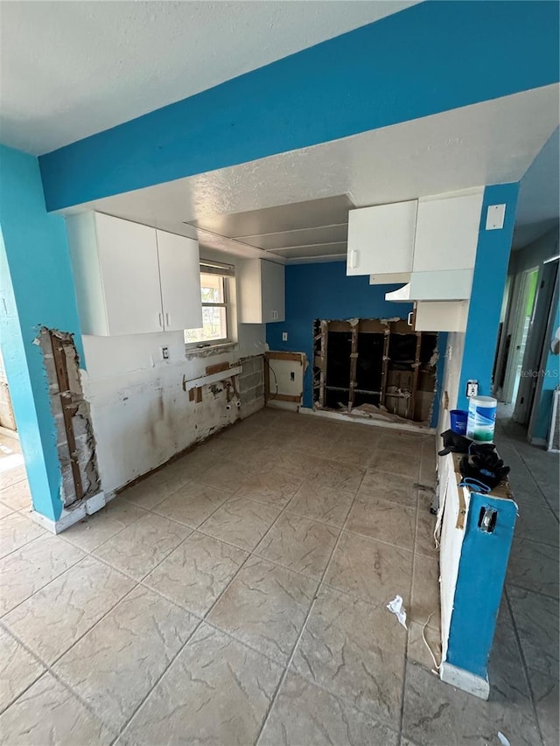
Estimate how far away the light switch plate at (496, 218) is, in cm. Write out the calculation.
Endpoints: (496, 204), (493, 230)
Real span ≈ 13.5 cm
Span in the image = √((496 - 493)² + (230 - 204)²) = 26 px
Focal length ≈ 300 px
Depth = focal length · real span / span in the image = 300 · 13.5 / 26 = 155.8 cm
